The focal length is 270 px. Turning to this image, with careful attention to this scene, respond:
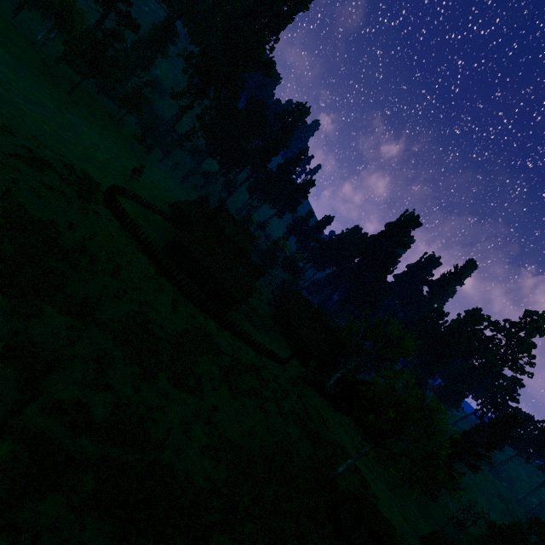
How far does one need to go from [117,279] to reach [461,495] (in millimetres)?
98170

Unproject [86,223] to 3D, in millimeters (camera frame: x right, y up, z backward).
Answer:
(-14360, 3779, -21031)

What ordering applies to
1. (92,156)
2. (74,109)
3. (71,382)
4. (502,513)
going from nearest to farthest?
1. (71,382)
2. (92,156)
3. (74,109)
4. (502,513)

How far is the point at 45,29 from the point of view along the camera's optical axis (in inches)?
1706

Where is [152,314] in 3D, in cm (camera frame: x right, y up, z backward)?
(-904, -318, -2058)

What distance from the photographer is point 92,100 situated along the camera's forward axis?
5309 cm

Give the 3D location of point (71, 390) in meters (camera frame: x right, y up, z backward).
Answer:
(-8.66, -5.07, -11.72)

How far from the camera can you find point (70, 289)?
16188mm

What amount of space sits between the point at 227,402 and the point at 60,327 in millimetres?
12293

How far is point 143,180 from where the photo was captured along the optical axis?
166ft

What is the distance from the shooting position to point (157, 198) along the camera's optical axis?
1975 inches

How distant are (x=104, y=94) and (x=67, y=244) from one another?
6822cm

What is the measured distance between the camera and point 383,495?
104ft

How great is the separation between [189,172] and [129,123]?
55.7 feet

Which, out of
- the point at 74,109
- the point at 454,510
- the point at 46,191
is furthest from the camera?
the point at 454,510

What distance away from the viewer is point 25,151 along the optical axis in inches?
886

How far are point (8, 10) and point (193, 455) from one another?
7448cm

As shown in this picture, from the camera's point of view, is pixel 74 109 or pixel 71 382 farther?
pixel 74 109

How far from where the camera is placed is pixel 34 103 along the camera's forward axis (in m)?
35.2

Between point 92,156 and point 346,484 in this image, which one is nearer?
point 346,484

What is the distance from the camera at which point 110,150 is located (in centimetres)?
4722

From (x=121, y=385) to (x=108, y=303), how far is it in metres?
5.78

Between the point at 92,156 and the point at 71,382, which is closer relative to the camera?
the point at 71,382
